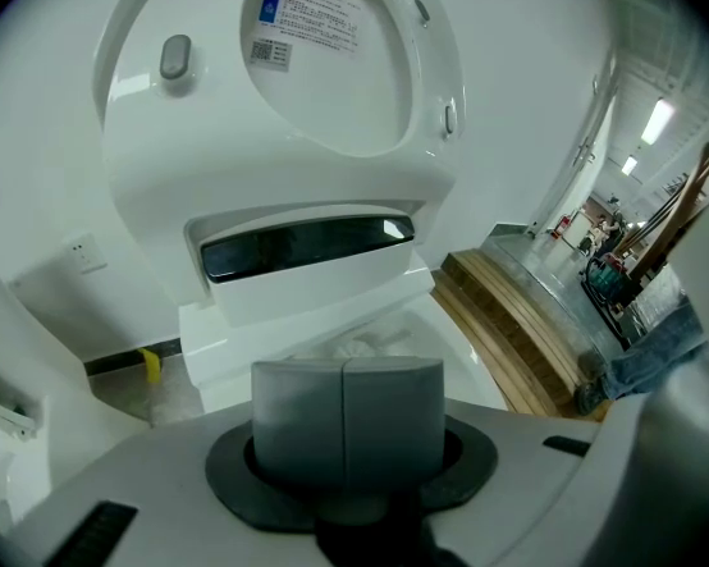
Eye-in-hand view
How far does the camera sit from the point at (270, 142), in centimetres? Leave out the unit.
12.0
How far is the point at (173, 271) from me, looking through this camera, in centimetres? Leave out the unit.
13.2
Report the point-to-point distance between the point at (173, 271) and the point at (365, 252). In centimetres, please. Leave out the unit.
21.1
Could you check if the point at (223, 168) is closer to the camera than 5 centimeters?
No
